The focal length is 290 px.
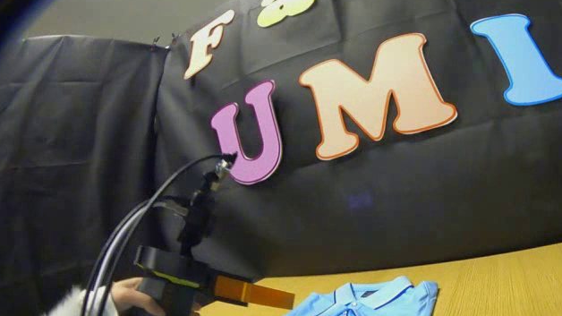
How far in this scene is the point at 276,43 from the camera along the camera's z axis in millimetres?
881

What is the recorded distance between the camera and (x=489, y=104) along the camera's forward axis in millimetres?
500

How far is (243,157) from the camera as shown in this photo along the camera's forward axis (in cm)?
90.1

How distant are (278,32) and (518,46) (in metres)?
0.706

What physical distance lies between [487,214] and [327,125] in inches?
18.45

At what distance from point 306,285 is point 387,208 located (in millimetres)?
313

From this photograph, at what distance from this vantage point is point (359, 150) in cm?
68.7

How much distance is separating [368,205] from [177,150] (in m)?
0.802

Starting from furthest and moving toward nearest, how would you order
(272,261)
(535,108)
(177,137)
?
(177,137) → (272,261) → (535,108)

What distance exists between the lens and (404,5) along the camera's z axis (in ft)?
2.167

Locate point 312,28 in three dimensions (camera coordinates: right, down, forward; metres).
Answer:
(0.055, -0.464, 0.816)

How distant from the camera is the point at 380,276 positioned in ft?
1.933

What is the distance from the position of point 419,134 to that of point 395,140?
0.198 ft

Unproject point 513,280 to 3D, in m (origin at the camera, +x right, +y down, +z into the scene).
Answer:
(0.374, 0.223, 0.312)

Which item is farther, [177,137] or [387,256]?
[177,137]

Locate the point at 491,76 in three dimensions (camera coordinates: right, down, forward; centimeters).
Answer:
(44.2, -24.4, 50.0)

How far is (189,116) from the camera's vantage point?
108.8 cm

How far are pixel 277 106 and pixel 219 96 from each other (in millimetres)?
277

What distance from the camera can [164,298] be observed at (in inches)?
10.56

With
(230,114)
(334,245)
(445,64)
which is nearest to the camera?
(445,64)

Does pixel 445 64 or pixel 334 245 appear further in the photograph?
pixel 334 245

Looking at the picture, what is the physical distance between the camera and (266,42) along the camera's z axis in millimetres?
906

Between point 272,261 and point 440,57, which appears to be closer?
point 440,57
